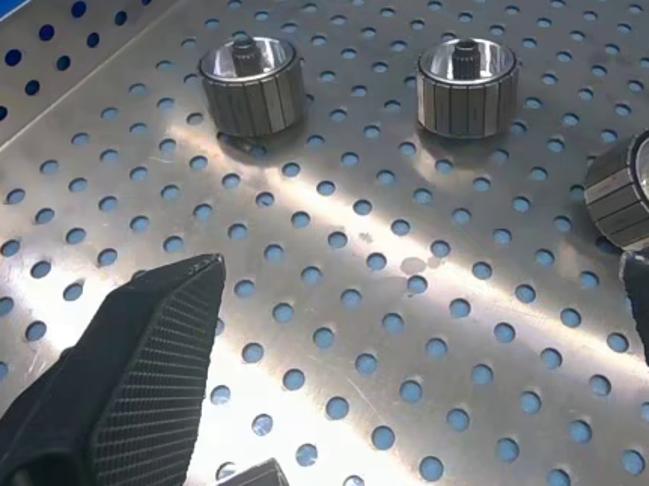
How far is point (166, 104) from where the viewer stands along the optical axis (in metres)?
0.243

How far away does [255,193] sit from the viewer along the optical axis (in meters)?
0.220

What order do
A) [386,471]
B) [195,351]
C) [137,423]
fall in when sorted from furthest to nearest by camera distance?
[386,471] > [195,351] > [137,423]

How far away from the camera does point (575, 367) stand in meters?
0.185

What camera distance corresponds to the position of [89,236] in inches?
8.40

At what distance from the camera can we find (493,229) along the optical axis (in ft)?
0.690

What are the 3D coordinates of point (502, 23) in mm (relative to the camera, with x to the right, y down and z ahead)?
(81, -100, 261)

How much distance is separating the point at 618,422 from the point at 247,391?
11.2cm

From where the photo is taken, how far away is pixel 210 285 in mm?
98

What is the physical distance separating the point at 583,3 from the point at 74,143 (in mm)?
233

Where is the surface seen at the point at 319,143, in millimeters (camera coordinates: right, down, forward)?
(-2, -39, 232)

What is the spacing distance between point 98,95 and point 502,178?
0.165 meters

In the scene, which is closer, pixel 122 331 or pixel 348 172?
pixel 122 331

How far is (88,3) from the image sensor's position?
0.230 metres

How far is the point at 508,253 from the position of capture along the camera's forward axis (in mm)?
205

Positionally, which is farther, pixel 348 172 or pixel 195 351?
pixel 348 172

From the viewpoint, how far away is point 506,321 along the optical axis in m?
0.193

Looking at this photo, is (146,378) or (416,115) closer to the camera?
(146,378)

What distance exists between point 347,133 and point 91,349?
176 mm

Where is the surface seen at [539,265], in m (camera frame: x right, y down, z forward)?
(0.074, 0.008, 0.202)

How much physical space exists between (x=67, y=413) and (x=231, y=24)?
9.16 inches

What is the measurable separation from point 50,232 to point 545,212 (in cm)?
17.7

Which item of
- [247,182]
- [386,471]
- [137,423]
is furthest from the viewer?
[247,182]
